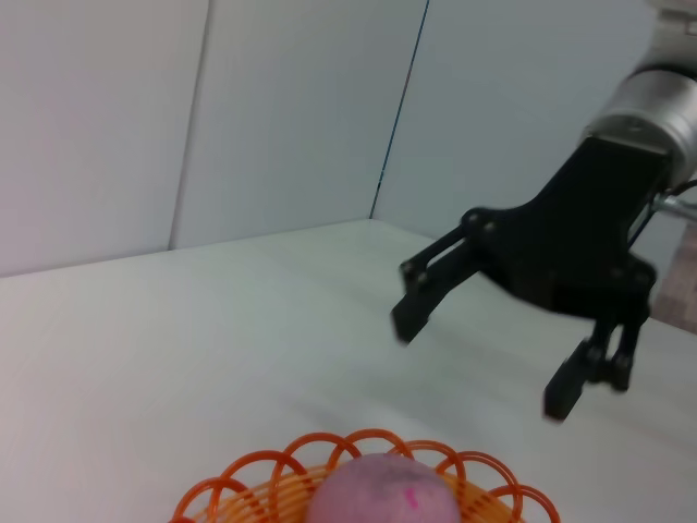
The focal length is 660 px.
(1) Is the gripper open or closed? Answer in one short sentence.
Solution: The gripper is open.
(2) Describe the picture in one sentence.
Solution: A black robot gripper hangs over a white table, with a pinkish round object in an orange basket with a looped rim in the foreground.
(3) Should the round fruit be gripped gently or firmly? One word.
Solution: Gently
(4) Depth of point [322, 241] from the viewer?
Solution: 737 mm
